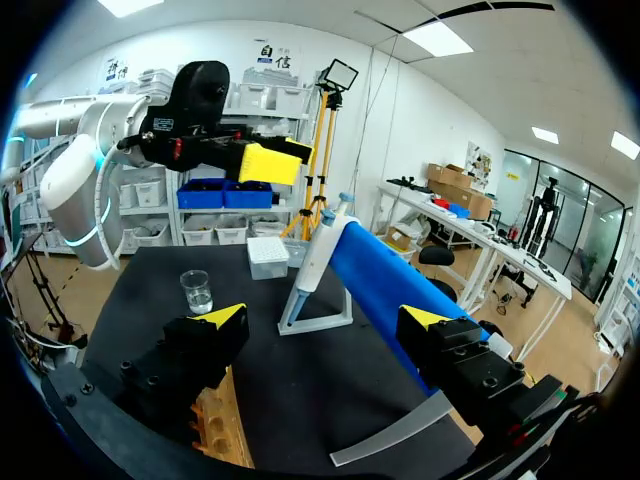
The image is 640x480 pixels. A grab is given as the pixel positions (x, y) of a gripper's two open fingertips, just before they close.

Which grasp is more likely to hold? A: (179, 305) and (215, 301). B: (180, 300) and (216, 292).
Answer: B

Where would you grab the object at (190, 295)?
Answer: [[179, 292], [214, 284]]

